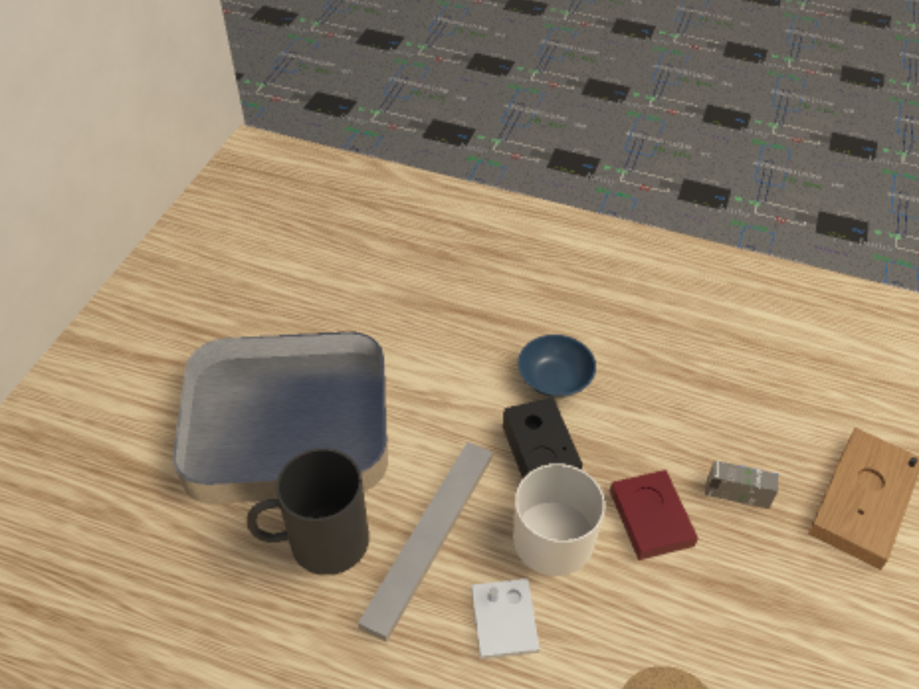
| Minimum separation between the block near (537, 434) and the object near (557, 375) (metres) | 0.009 m |
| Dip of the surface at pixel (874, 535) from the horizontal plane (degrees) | 0° |
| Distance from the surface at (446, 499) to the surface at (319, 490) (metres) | 0.139 m |
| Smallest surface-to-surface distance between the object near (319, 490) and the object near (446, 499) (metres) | 0.038 m |
